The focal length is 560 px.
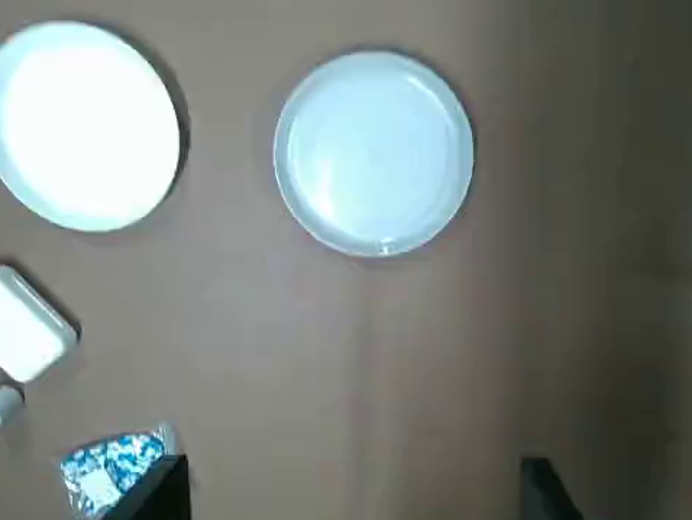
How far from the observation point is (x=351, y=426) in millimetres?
612

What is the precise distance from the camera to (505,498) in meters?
0.621

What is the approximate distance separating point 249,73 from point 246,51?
0.061ft

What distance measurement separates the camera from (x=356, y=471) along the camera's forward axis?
24.65 inches

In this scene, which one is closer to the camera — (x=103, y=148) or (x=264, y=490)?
(x=103, y=148)

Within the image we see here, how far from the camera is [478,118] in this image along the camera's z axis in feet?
1.708

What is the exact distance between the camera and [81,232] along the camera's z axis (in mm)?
580

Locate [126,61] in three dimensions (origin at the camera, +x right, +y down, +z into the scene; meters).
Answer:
(-0.194, -0.176, 0.520)

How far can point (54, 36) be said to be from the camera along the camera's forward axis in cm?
52.1

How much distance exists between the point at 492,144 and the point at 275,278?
0.822 feet

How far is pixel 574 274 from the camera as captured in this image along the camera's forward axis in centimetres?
55.0

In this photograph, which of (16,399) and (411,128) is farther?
(16,399)

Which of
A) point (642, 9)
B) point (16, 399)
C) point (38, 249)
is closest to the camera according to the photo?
point (642, 9)

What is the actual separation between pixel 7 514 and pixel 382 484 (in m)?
0.446

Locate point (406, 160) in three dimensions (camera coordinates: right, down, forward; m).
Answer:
(0.057, -0.094, 0.531)

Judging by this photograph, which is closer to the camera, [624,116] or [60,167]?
[624,116]

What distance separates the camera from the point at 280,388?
60.7cm

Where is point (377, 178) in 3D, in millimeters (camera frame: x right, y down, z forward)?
(31, -77, 538)

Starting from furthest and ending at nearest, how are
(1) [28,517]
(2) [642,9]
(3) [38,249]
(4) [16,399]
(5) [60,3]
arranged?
1. (1) [28,517]
2. (4) [16,399]
3. (3) [38,249]
4. (5) [60,3]
5. (2) [642,9]

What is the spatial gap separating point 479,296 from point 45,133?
1.459 feet

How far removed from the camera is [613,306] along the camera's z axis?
55.5 cm

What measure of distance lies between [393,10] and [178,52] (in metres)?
0.198

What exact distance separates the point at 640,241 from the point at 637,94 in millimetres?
140
